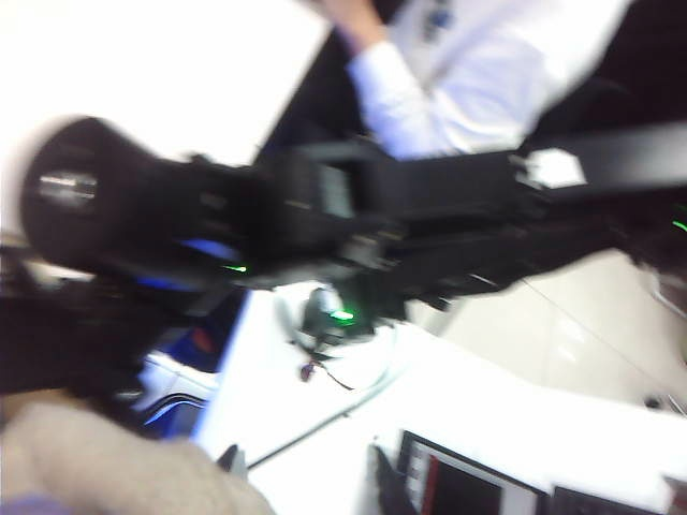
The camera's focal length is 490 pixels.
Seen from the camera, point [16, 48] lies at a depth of 464 millimeters.
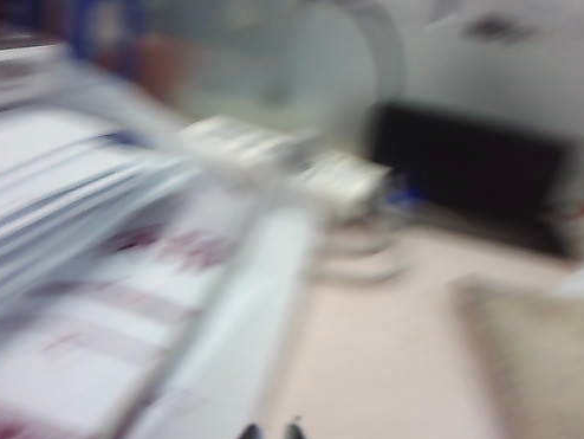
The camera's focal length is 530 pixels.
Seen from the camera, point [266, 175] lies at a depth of 460 millimeters.
